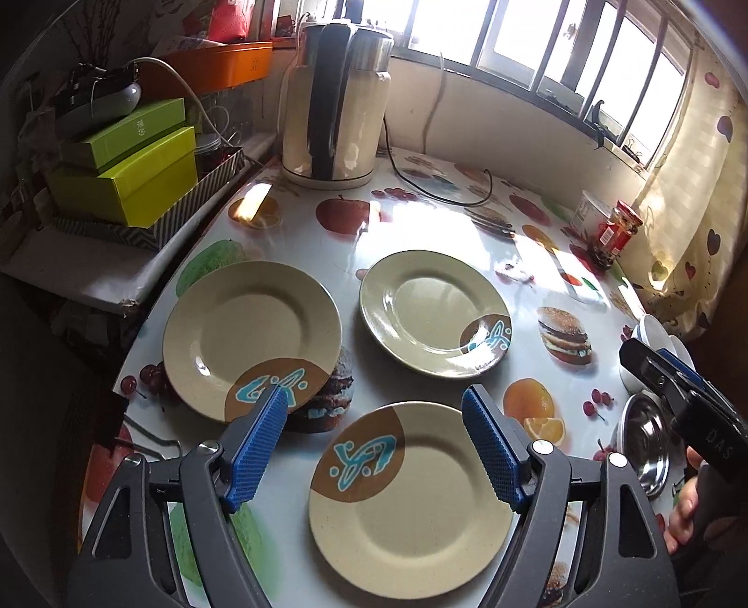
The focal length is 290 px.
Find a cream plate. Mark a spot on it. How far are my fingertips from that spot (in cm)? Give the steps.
Where the fingertips would meet: at (371, 389), depth: about 13.1 cm
Cream plate: at (437, 315), depth: about 26.0 cm
Ahead = object depth - fingertip depth = 26.0 - 13.1 = 12.9 cm
Right of the fingertips: about 6.1 cm
Down from the fingertips: about -3.4 cm
Straight-line distance = sqrt(ahead^2 + right^2 + down^2) = sqrt(12.9^2 + 6.1^2 + (-3.4)^2) = 14.7 cm
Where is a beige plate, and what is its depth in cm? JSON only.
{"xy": [250, 326], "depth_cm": 21.9}
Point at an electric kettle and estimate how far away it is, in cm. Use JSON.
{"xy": [339, 83], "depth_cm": 21.3}
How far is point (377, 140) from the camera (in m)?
0.366
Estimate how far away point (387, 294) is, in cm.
26.0
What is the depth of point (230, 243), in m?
0.277
